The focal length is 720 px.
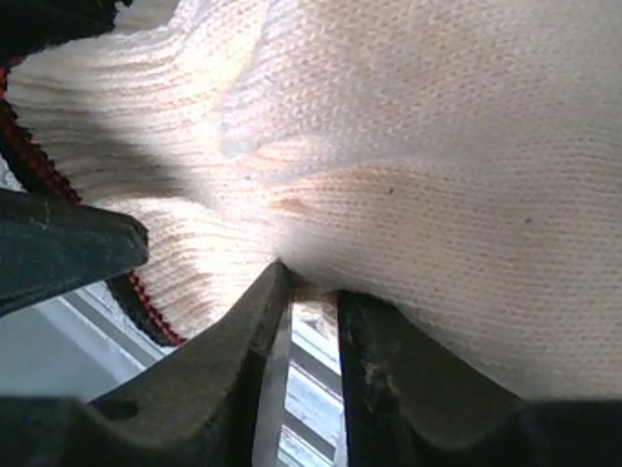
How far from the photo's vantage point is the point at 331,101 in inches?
3.94

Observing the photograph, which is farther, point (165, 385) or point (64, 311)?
point (64, 311)

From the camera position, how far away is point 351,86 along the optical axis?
0.097 m

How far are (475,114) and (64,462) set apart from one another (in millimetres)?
74

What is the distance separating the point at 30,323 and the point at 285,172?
21.6cm

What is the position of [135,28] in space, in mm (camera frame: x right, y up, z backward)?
(-32, 37, -128)

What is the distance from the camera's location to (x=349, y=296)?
0.121 m

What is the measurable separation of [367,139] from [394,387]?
37 mm

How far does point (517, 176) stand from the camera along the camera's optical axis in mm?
97

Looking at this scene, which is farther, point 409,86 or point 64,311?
point 64,311

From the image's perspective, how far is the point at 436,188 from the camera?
104 mm

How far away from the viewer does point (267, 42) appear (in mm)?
101

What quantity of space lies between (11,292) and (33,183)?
0.024 m

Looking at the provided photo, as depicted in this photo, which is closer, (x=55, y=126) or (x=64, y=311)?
(x=55, y=126)

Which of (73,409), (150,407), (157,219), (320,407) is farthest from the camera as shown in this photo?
(320,407)

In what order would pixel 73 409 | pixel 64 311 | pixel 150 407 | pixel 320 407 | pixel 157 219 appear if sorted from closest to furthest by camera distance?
pixel 73 409, pixel 150 407, pixel 157 219, pixel 320 407, pixel 64 311

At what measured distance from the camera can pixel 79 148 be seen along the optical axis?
0.456ft

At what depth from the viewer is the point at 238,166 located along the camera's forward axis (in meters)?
0.123

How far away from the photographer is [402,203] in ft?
0.350

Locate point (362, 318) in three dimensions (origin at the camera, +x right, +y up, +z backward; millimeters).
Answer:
(8, -13, -108)

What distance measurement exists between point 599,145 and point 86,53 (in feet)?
0.295

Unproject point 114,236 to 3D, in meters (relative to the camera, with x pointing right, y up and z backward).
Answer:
(-0.036, 0.000, -0.131)
